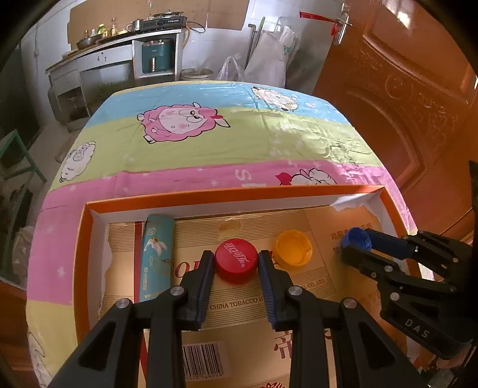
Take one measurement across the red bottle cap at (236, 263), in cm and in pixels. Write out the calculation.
Real size ≈ 3.2 cm
Opposite edges: (236, 238), (236, 284)
Size in the image = 284 - 238 = 46 px
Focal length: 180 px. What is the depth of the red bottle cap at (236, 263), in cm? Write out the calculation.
Depth = focal length * real size / size in the image = 180 * 3.2 / 46 = 12.5 cm
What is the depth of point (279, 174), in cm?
19.0
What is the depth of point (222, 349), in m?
0.092
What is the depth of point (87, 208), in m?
0.104
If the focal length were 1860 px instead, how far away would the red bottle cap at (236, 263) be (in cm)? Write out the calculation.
Depth = focal length * real size / size in the image = 1860 * 3.2 / 46 = 129.4 cm
